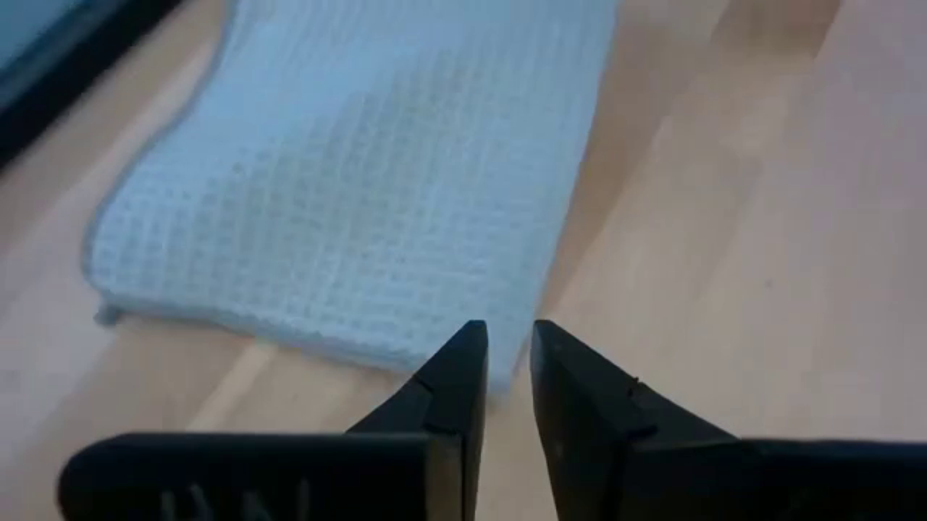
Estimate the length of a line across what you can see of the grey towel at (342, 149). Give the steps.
Real size ≈ 18.0 cm
Endpoints: (183, 114), (569, 200)
Size in the image = √((569 − 183)² + (200 − 114)²) = 395 px
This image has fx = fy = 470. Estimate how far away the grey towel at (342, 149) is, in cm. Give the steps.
Depth = focal length × real size / size in the image = 470 × 18.0 / 395 = 21.4 cm
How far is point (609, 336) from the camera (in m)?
0.18
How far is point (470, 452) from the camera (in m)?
0.07
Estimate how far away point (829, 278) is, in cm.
18.9
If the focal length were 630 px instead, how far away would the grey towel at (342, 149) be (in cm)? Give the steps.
Depth = focal length × real size / size in the image = 630 × 18.0 / 395 = 28.7 cm
